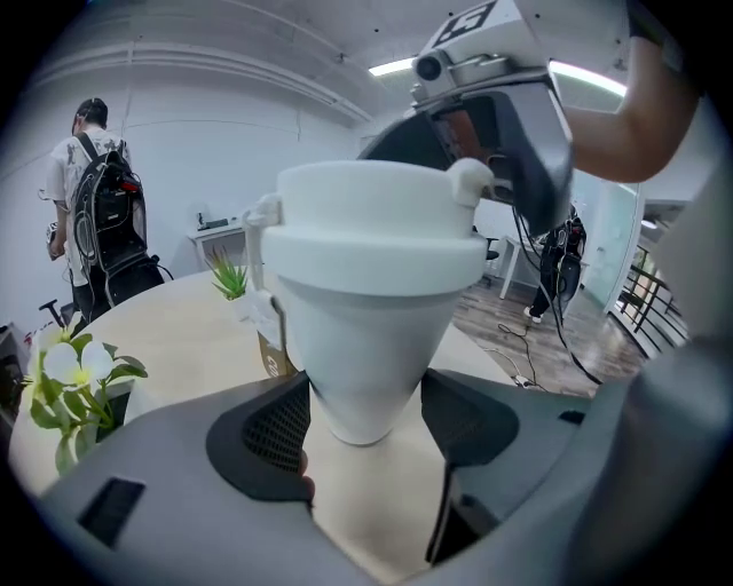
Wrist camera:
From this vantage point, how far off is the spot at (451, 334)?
About 26.5 centimetres from the camera.

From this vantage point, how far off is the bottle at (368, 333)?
About 4.5 centimetres from the camera.

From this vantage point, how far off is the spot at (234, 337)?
About 23.3 centimetres from the camera.

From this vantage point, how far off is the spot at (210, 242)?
About 169.8 centimetres from the camera.

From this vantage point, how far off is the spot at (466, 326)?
About 144.7 centimetres from the camera.

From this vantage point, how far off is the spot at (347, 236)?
About 3.2 centimetres from the camera.

